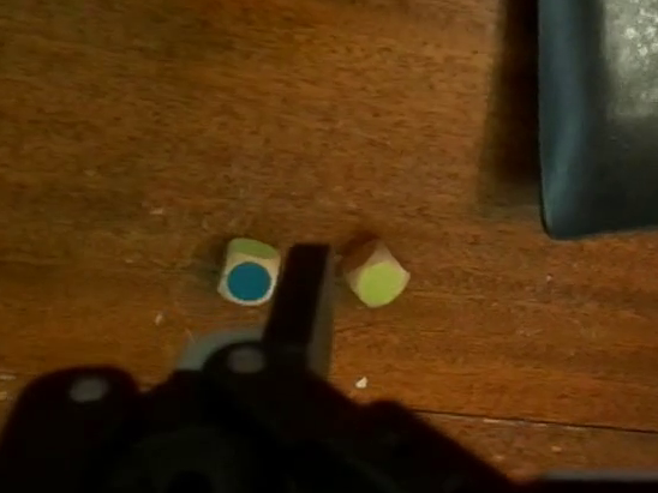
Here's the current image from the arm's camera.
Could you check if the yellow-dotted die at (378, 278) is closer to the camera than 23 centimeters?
nope
